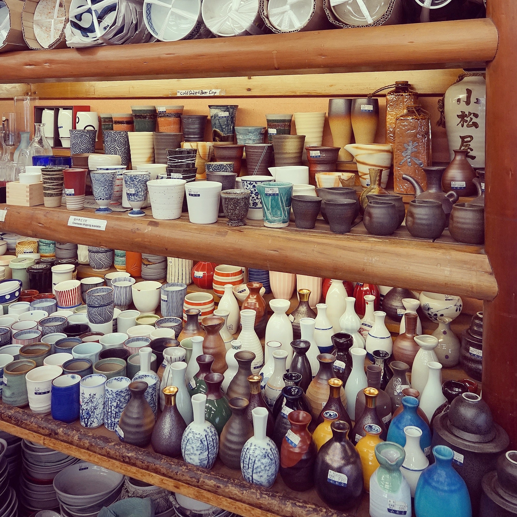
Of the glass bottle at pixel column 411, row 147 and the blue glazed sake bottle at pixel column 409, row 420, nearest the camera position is the blue glazed sake bottle.
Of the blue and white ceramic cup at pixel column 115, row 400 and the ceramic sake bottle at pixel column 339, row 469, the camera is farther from the blue and white ceramic cup.
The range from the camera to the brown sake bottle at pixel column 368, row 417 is 1.34 metres.
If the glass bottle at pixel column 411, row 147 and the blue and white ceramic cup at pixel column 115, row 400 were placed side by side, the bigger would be the glass bottle.
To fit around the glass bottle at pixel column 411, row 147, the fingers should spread 0.08 metres.
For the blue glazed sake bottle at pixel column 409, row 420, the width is 0.07 metres.
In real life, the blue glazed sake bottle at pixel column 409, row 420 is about 0.12 metres long.
